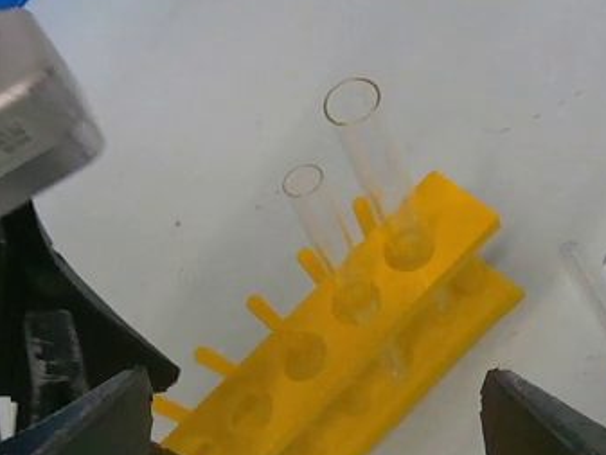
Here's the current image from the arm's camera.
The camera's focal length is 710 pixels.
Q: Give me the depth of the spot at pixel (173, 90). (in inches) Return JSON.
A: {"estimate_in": 21.0}
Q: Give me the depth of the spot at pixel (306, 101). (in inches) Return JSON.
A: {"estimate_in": 19.0}
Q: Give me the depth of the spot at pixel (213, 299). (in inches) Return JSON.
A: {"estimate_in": 17.1}
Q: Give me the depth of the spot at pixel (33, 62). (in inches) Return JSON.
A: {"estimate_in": 5.9}
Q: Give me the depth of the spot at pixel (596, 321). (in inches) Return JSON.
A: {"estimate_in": 13.5}
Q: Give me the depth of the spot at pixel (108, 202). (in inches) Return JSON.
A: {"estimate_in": 19.8}
